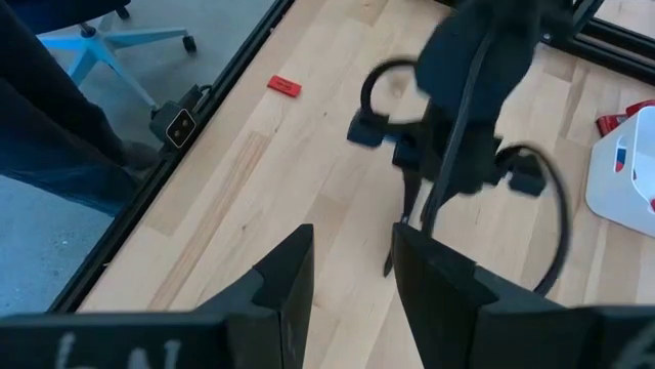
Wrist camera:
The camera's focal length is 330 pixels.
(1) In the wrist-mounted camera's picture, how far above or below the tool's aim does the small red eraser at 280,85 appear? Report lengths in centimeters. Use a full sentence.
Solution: In the gripper's frame, the small red eraser at 280,85 sits relative to its pointing line, up or down, at 1.7 centimeters up.
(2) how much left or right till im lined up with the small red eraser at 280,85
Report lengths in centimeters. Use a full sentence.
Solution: The horizontal offset in the image from the tool tip to the small red eraser at 280,85 is 8.2 centimeters to the left.
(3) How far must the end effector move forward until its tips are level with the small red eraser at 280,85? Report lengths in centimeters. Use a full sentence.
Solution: The gripper's remaining advance to be level with the small red eraser at 280,85 is 42.7 centimeters.
